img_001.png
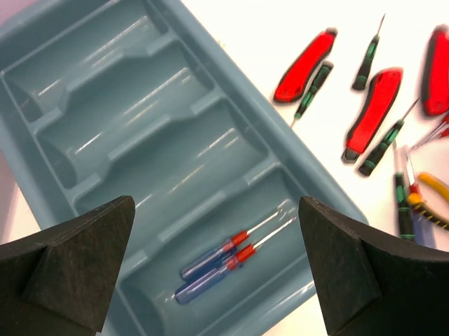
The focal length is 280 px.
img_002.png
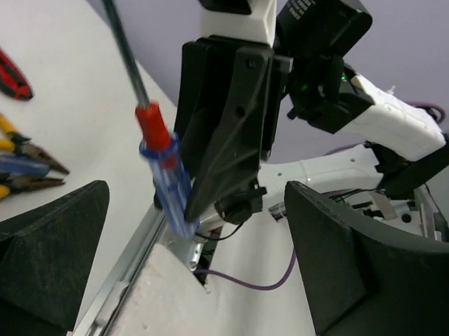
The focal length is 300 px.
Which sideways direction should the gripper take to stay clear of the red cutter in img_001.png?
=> left
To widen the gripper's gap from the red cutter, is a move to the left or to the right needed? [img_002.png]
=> right
